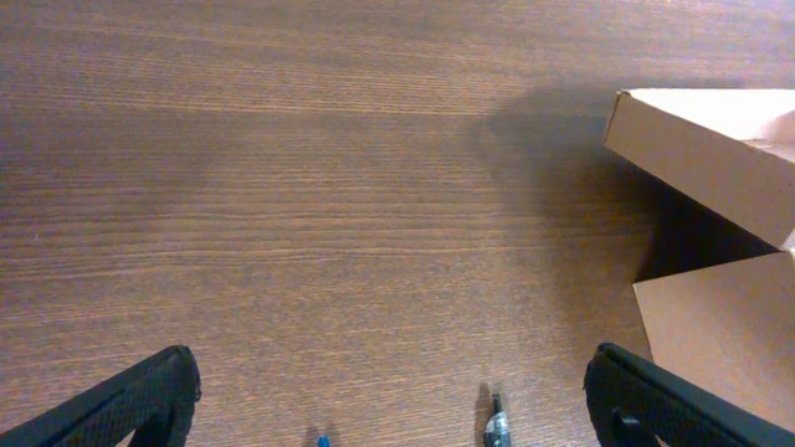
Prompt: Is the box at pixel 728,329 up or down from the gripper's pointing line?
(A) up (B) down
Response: (B)

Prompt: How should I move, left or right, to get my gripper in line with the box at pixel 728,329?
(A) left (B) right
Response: (B)

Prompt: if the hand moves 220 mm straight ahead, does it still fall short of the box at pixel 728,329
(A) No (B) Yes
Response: (A)

